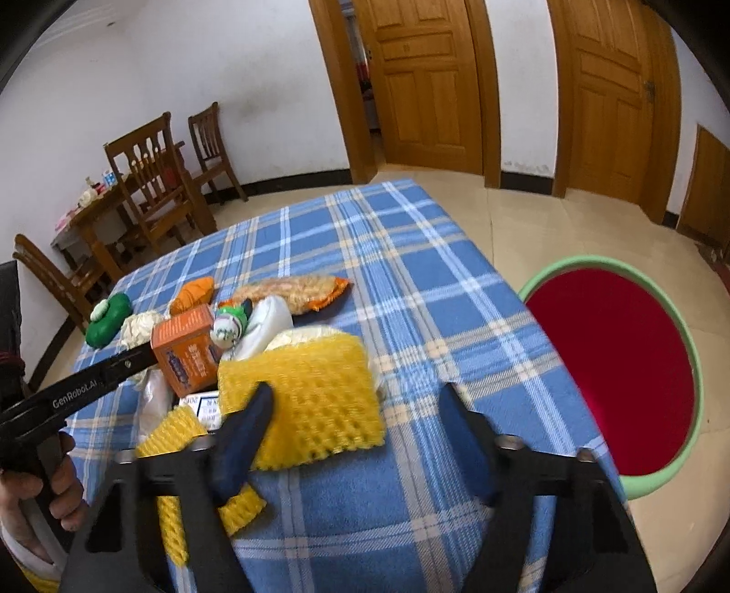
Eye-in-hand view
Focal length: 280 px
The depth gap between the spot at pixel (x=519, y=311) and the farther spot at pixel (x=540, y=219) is 39.8 inches.
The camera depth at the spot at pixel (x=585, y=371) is 12.0 inches.
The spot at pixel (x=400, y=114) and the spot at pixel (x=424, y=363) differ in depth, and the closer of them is the spot at pixel (x=424, y=363).
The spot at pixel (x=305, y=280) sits 8.8 inches from the camera.
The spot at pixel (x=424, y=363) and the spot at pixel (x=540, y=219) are 57.3 inches apart.
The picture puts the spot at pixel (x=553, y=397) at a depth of 5.2 inches.
